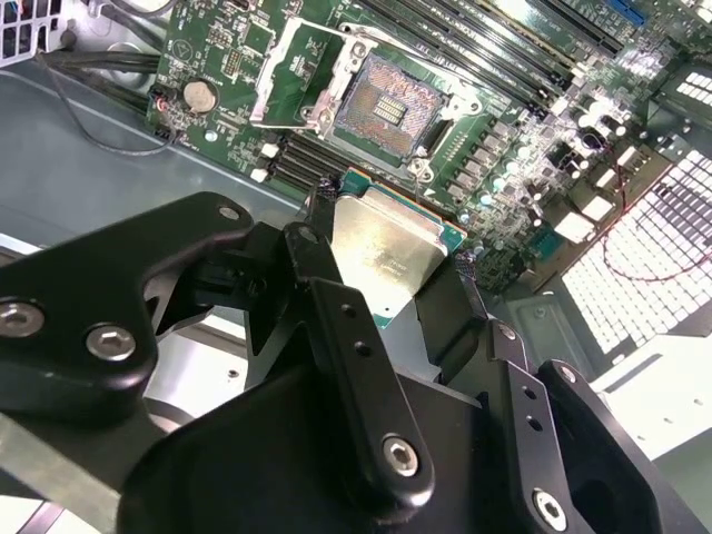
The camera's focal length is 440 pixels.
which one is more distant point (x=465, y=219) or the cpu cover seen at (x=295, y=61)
Point (x=465, y=219).
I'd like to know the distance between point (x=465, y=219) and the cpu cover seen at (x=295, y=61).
Around 16.3 cm.
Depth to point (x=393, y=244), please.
Around 15.1 cm.
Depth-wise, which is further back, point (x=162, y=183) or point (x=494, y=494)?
Point (x=162, y=183).
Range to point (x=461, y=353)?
Around 12.5 cm.
